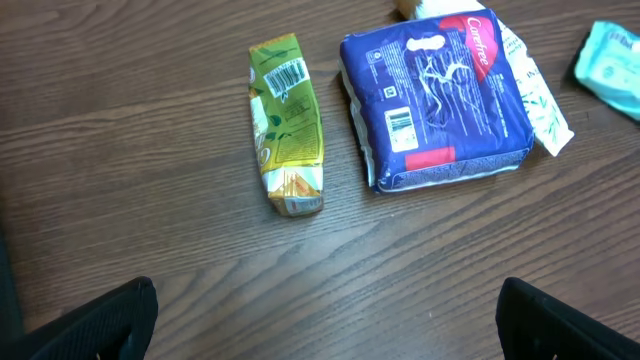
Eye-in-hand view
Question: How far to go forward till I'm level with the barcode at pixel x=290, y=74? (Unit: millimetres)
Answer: 183 millimetres

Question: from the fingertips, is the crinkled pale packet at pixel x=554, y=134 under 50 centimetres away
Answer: yes

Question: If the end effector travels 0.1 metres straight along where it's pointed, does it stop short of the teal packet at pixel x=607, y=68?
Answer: yes

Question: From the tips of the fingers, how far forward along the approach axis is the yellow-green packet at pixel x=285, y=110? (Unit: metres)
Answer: 0.181 metres

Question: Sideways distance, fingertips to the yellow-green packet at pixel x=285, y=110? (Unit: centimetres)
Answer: 2.7 centimetres left

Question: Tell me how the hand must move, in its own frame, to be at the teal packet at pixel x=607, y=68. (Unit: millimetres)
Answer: 274 millimetres right, 33 millimetres up and 253 millimetres forward

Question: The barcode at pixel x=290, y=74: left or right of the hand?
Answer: left

